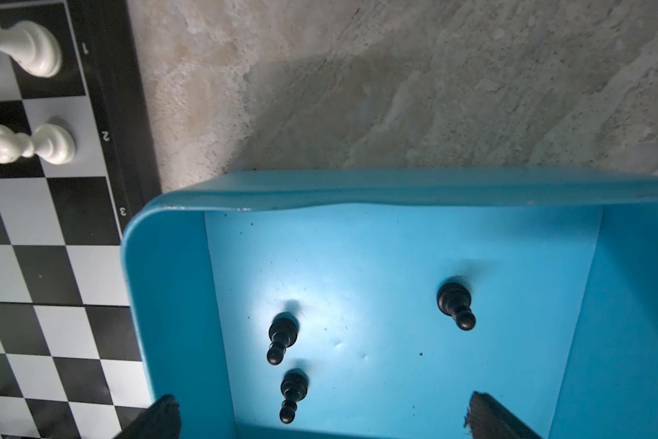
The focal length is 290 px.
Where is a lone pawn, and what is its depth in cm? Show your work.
Location: (455, 303)
Edge pixels: (450, 282), (460, 328)
Apparent size = √((460 - 450)² + (328 - 282)²) = 47 px
True size ≈ 2.3 cm
Distance = focal length × true size / apparent size = 290 × 2.3 / 47 = 14.2 cm
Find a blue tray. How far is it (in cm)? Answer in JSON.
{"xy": [174, 303], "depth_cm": 12.2}
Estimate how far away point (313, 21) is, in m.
0.121
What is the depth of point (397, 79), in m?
0.124
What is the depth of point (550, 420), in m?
0.160
